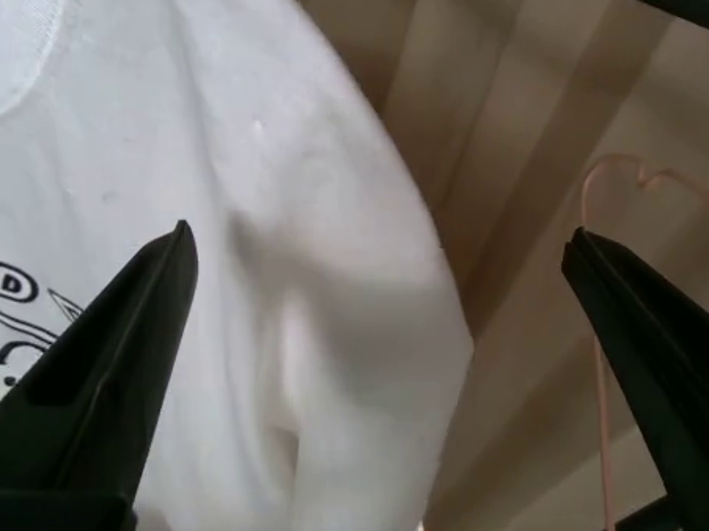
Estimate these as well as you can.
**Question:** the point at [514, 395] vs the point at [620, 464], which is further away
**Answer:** The point at [514, 395].

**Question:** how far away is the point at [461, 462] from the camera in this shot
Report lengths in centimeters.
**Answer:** Roughly 94.1 cm.

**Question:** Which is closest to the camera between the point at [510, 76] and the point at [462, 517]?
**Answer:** The point at [510, 76].

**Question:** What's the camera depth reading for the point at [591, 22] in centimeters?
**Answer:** Roughly 44.5 cm.

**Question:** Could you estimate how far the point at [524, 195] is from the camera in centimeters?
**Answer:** Roughly 58.1 cm.

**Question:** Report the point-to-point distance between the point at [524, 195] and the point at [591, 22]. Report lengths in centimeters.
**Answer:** Roughly 19.2 cm.

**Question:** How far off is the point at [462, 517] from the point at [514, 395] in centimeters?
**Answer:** Roughly 41.4 cm.

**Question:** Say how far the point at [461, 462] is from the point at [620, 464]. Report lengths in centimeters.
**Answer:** Roughly 33.9 cm.

